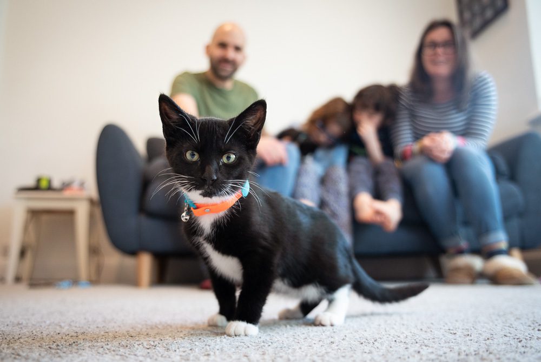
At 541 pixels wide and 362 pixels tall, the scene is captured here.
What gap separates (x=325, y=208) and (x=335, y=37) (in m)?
1.84

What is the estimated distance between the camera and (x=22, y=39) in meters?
2.22

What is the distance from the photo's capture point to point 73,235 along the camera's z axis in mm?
2309

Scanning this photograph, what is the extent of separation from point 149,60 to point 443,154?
1.99 m

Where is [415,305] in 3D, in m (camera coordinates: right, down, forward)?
(0.42, 0.36, 1.06)

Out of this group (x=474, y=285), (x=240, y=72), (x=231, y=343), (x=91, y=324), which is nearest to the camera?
(x=231, y=343)

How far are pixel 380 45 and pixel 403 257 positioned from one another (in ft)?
5.67

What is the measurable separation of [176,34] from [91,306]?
208 centimetres

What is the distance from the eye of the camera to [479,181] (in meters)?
1.54

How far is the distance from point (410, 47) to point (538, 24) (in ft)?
2.92

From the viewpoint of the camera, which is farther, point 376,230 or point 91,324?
point 376,230

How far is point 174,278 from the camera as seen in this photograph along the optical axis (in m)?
2.33

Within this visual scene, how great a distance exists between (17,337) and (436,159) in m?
1.64

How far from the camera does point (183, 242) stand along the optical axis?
1730 mm

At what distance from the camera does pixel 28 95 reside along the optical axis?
232 cm

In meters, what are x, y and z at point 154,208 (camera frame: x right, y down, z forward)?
(-0.54, 0.13, 1.69)

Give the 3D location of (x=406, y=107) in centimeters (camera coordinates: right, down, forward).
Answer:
(74, -40, 197)

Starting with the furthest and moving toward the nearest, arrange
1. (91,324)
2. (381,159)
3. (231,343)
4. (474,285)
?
(381,159), (474,285), (91,324), (231,343)

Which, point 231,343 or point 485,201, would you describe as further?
point 485,201

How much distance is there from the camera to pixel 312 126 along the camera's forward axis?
1.94 meters

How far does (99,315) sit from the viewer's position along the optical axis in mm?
897

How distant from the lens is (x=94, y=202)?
2197 millimetres

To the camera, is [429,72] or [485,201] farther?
[429,72]
